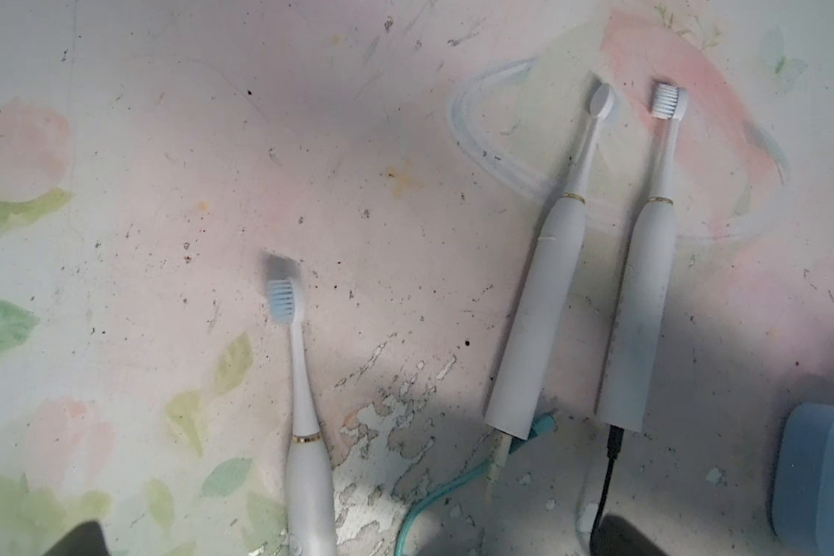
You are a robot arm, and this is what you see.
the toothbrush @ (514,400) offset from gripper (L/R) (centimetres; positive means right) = +9.6
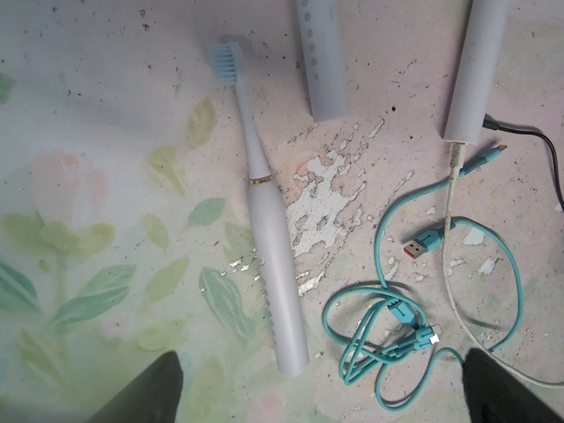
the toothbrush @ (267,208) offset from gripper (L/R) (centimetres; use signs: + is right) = -3.4
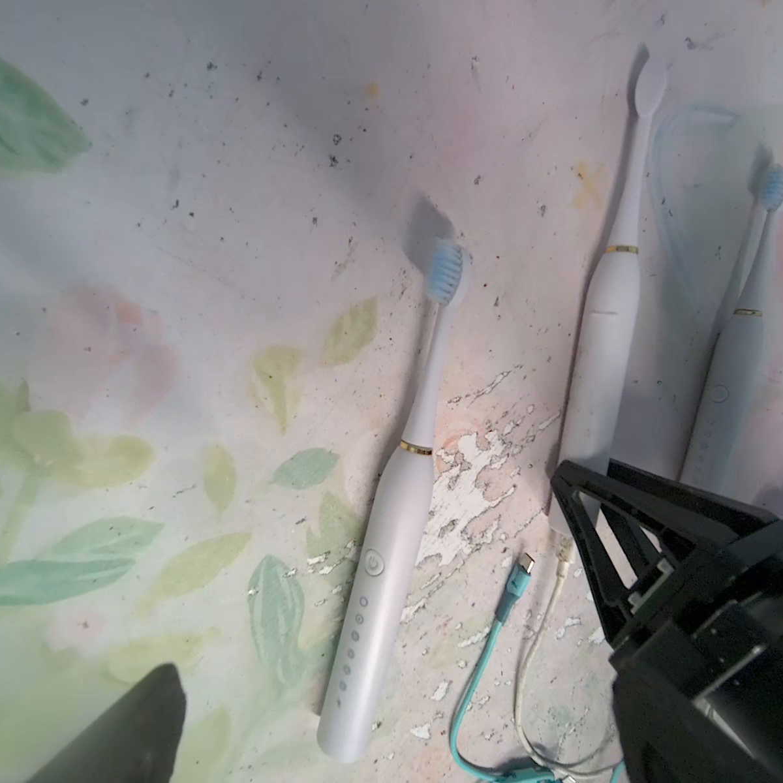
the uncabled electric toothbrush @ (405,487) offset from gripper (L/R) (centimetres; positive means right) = +0.3
